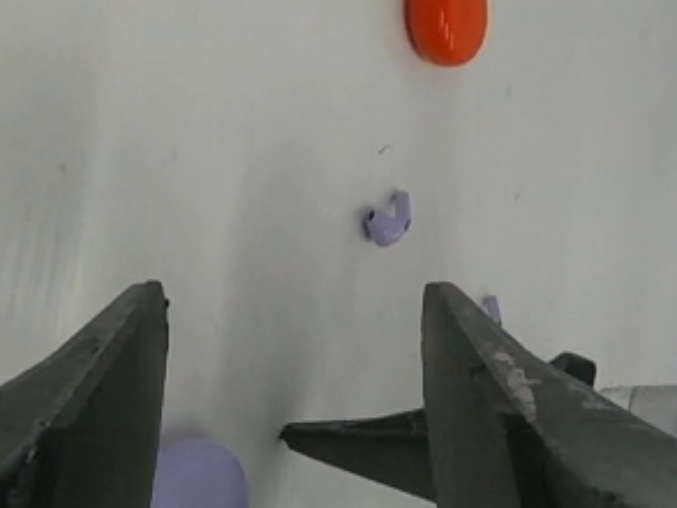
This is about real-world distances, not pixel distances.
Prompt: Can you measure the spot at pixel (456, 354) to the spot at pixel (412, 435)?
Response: roughly 19.4 centimetres

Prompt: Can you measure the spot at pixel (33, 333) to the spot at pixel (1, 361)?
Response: roughly 1.2 centimetres

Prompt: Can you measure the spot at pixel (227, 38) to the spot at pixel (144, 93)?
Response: roughly 4.3 centimetres

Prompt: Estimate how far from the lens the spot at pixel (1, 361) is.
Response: roughly 23.9 centimetres

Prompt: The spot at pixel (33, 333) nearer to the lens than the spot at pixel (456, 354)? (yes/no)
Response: no

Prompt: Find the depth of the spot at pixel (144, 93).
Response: roughly 27.1 centimetres

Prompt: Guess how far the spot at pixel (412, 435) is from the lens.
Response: roughly 30.4 centimetres

